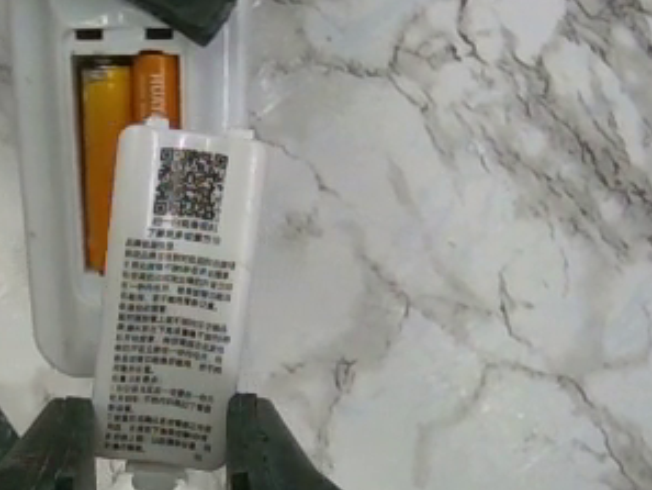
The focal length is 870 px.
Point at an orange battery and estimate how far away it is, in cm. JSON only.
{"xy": [104, 78], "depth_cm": 16.9}
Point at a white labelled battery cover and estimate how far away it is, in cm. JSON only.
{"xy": [187, 187], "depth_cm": 13.6}
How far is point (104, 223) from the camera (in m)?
0.175
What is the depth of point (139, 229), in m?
0.137
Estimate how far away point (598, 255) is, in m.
0.341
